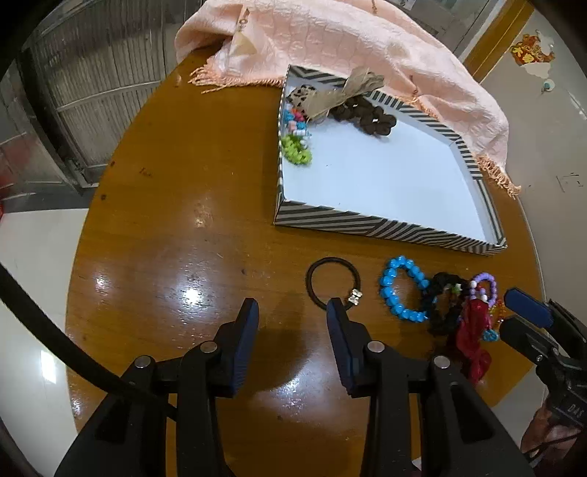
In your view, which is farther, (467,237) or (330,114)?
(330,114)

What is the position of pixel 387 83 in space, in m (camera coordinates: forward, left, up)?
(0.322, -0.179, 0.312)

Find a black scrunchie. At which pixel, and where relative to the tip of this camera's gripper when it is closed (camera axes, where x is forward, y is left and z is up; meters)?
(446,310), offset (0.063, -0.163, -0.034)

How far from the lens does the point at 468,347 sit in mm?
162

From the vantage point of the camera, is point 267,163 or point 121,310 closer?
point 121,310

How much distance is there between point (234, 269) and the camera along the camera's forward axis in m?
0.16

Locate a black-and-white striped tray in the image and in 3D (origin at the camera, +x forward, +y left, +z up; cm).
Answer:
[389,224], at (16.7, -7.6, 1.7)

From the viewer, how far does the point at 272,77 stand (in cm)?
25.5

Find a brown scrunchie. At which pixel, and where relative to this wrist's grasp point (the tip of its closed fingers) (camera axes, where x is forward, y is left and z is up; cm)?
[370,113], offset (10.0, -9.4, 19.7)

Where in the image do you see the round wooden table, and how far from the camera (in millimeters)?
(183, 220), 164 millimeters

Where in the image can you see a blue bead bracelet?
[389,279]

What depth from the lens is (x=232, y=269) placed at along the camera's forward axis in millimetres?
160

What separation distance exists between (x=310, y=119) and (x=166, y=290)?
0.705 feet

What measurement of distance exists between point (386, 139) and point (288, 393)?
30.8 centimetres

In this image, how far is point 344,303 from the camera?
0.17 meters

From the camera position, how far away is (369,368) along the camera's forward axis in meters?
0.07

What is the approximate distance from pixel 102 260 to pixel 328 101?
272 mm

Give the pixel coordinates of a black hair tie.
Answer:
[312,271]

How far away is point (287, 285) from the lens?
0.543 feet

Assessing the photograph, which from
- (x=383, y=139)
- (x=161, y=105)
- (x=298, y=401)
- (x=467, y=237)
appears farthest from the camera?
(x=383, y=139)

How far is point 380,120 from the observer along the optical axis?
0.23 metres

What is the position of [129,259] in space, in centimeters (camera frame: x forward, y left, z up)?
(14.2, 12.9, -1.0)

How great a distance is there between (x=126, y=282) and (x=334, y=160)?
0.22 m
